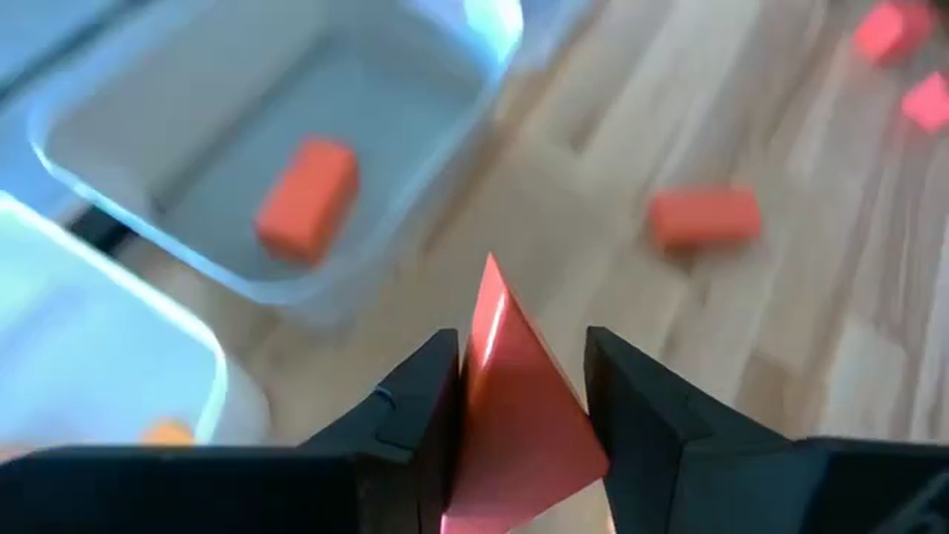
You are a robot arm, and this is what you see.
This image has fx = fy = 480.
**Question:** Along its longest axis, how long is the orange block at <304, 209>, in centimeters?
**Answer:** 6.7 cm.

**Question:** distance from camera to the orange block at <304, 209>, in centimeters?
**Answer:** 23.7 cm.

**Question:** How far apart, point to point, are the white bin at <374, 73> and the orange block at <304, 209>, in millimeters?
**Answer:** 123 mm.

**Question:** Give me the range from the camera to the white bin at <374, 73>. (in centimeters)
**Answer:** 31.0 cm.

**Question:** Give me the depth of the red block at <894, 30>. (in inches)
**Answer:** 13.4 in.

